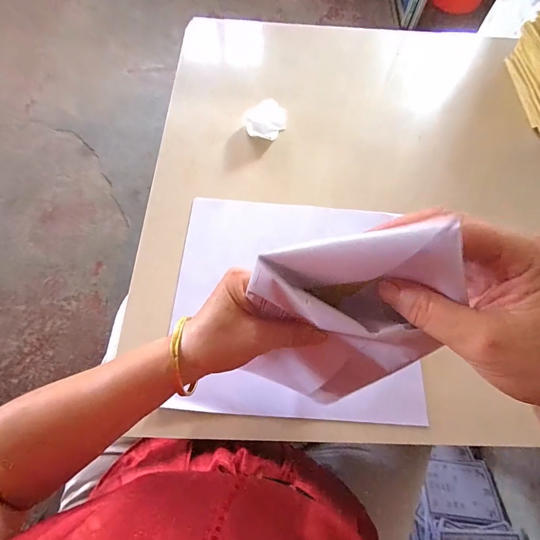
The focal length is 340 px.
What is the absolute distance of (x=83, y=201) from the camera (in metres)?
1.317

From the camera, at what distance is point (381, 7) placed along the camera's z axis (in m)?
1.789

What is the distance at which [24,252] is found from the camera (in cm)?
126.3

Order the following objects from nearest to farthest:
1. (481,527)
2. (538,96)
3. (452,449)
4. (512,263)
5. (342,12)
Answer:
(512,263) < (538,96) < (481,527) < (452,449) < (342,12)

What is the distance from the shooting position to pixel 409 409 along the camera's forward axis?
1.378 feet

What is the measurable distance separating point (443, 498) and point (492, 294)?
3.186ft

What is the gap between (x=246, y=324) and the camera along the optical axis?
25.6 cm

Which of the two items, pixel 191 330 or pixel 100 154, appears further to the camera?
pixel 100 154

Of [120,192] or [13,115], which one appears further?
[13,115]

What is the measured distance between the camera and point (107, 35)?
1.685m

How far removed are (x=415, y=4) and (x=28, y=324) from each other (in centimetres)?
210.6

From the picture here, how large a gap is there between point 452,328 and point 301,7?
82.20 inches

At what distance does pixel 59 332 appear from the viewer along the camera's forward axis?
1.117 metres

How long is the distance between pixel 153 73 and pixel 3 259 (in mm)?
947

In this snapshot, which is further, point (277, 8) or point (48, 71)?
point (277, 8)

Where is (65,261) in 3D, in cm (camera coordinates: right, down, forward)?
(-73.6, -3.1, 124.1)

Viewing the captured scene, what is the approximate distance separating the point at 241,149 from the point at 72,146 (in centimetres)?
117.8

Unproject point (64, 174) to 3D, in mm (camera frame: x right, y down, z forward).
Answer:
(-799, -370, 1337)

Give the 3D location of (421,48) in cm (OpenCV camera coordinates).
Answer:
(43.1, -63.1, 98.1)

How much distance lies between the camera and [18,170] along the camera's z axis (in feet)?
4.507

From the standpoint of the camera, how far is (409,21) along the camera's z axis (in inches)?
65.75

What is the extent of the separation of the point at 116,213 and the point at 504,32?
1.304m

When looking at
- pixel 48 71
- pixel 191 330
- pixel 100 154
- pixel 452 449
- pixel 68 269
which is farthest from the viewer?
pixel 48 71
